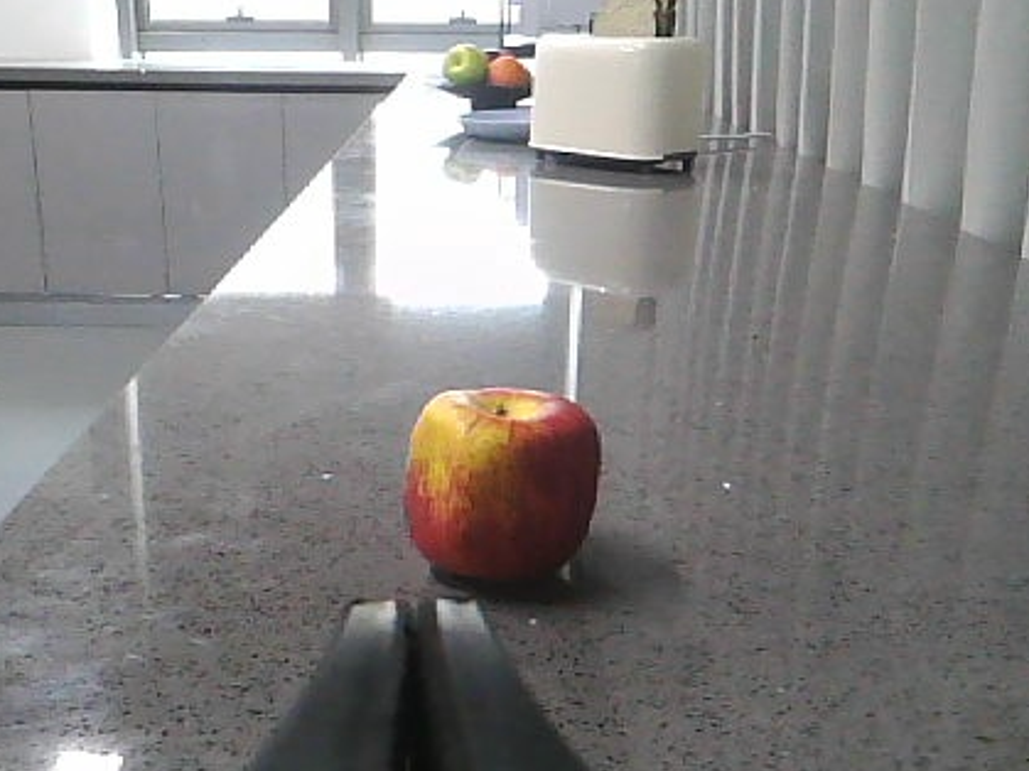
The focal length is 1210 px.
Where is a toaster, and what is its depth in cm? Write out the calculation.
Position in the image: (620, 96)
Endpoints: (534, 93), (705, 102)
Span in pixels = √((705 - 534)² + (102 - 93)²) = 171 px
Actual span ≈ 23.1 cm
Depth = focal length · actual span / span in pixels = 1210 · 23.1 / 171 = 163.5 cm
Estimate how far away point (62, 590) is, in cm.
42.9
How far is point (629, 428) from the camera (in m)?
0.60
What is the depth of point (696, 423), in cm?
60.7
